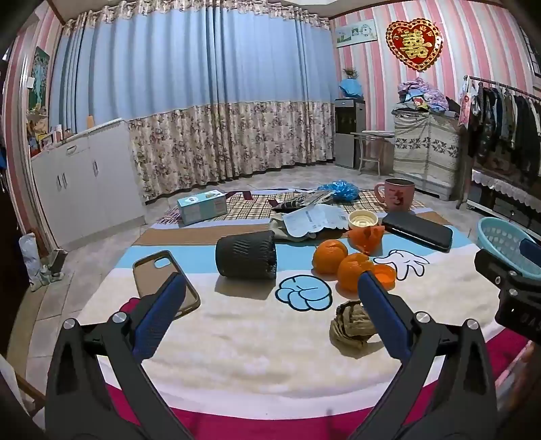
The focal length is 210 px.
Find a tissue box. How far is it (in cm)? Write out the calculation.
Pixel: (202, 206)
Edges: (179, 213), (226, 199)
Apparent span = √((226 - 179)² + (213 - 199)²) = 49 px
Real span ≈ 11.2 cm
Distance = focal length × real span / apparent span = 210 × 11.2 / 49 = 48.0 cm
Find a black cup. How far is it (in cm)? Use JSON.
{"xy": [246, 256], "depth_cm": 25.1}
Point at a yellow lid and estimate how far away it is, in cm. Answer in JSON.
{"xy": [362, 220], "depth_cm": 39.2}
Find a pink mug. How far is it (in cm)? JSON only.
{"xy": [397, 195], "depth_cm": 40.5}
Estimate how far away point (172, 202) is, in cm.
201.2
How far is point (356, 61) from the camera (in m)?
2.292
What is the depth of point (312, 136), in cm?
286.2
